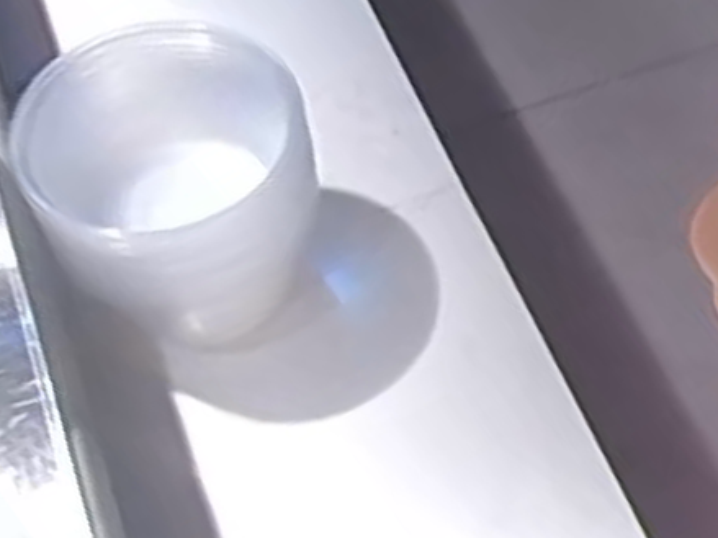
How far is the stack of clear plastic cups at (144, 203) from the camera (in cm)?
53.9
